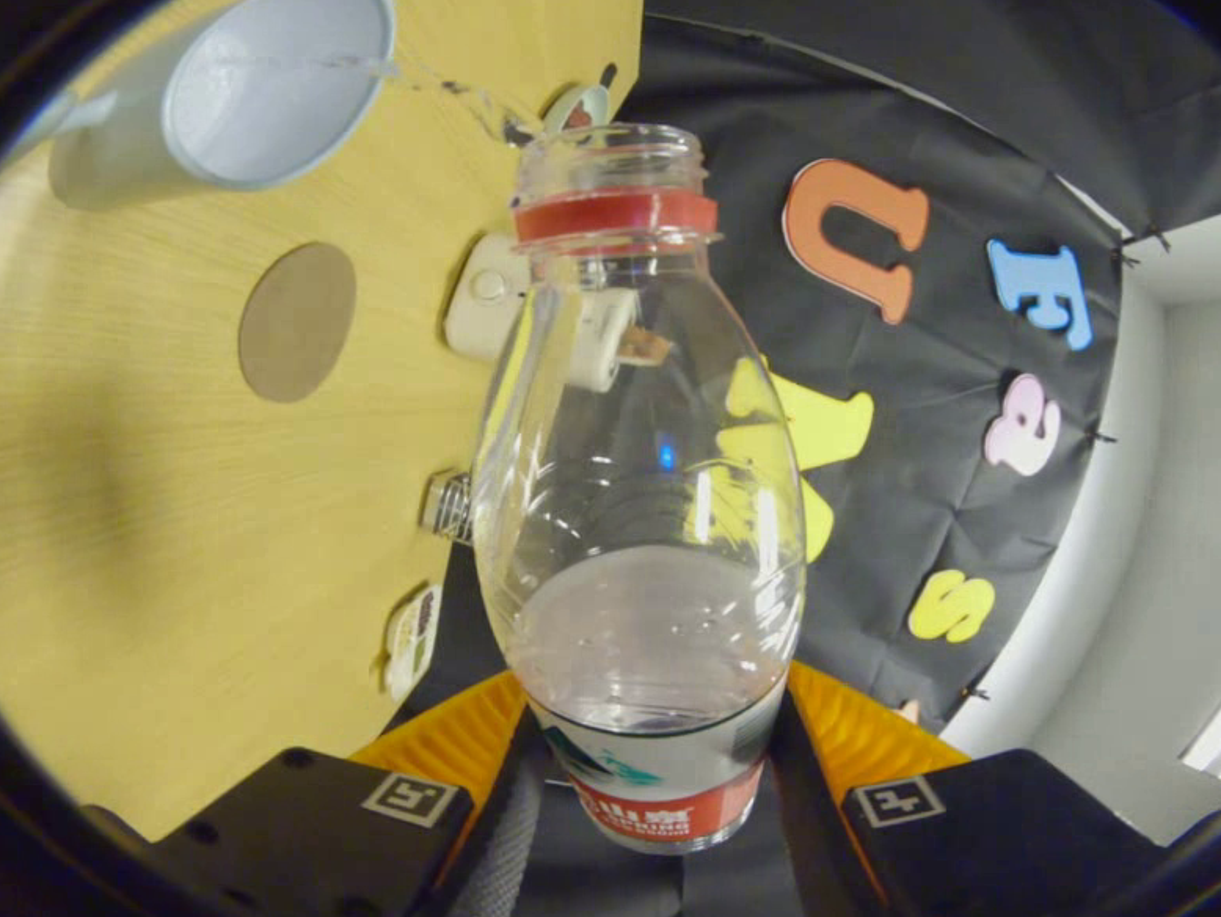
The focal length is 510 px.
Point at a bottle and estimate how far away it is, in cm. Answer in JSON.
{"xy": [634, 471], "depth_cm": 7.9}
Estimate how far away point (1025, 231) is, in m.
0.664
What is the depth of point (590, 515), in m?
0.080
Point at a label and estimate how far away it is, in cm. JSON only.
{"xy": [663, 785], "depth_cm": 9.3}
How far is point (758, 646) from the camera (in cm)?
8.9
